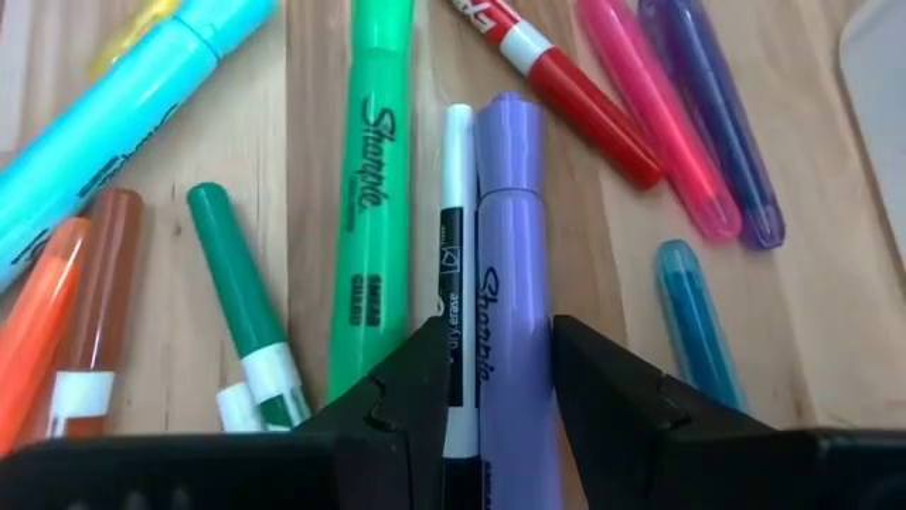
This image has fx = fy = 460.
Prompt: If this photo were mirrored left-to-right, would the purple marker at (517, 412) then appear to the right of the green marker at (252, 320)?
Response: No.

Prompt: To crop away whatever lies beyond the green marker at (252, 320), on the side opposite the purple marker at (517, 412), which edge of the image would you trim, right or left?
Response: Left.

Prompt: If the camera had to dodge the orange marker at (33, 330), which way should it dodge, left or right?
Response: Right.

